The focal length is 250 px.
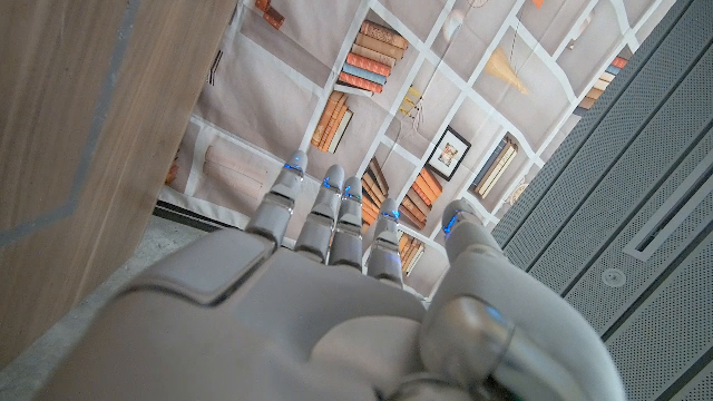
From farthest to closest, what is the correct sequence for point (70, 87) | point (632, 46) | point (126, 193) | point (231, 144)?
point (632, 46) → point (231, 144) → point (126, 193) → point (70, 87)

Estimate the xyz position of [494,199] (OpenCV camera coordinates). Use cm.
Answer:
(41.0, -2.7, 76.1)

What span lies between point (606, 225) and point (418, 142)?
1.112 metres

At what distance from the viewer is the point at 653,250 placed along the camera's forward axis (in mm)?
967

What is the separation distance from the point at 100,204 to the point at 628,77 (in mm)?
2138

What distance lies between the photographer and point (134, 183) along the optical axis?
42.0 cm

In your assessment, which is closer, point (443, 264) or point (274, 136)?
point (274, 136)

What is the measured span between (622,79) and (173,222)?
6.981ft

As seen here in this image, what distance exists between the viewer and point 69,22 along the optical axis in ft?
0.653

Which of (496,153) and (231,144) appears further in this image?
(496,153)

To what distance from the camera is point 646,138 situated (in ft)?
3.741

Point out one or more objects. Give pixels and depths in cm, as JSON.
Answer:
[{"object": "blurred bookshelf backdrop", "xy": [368, 77], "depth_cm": 56.0}]

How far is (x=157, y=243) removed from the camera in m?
0.629

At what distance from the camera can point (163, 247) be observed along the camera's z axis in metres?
0.632

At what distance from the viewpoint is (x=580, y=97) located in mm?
674

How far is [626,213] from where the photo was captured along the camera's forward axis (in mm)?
1086

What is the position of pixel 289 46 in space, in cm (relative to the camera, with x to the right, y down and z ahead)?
(-14.7, -31.0, 50.8)

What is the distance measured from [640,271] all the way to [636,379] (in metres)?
0.365
